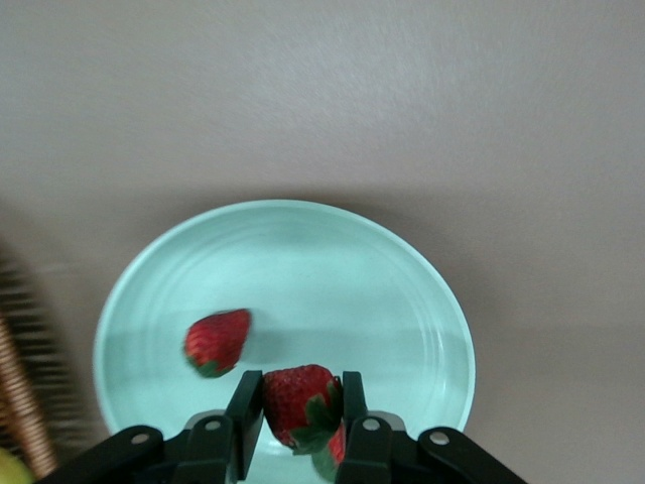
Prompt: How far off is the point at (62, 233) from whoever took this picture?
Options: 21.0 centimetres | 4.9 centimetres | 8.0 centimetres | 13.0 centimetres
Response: 21.0 centimetres

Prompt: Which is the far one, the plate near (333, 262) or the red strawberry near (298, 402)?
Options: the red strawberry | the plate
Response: the plate

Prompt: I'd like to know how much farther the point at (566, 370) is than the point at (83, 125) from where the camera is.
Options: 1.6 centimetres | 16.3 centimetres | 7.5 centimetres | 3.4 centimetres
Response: 3.4 centimetres

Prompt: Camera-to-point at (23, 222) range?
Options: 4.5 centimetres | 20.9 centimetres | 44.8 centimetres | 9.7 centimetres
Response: 20.9 centimetres

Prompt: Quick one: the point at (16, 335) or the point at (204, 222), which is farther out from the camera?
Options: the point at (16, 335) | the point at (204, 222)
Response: the point at (16, 335)

